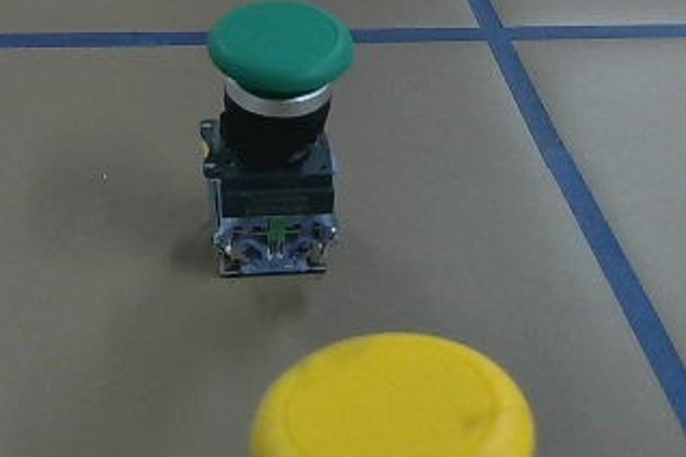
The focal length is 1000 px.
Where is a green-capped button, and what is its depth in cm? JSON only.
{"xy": [279, 48], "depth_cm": 26.1}
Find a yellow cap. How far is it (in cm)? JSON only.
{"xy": [393, 436], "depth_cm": 14.0}
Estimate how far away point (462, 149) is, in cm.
35.5
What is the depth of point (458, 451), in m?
0.137
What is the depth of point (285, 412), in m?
0.146
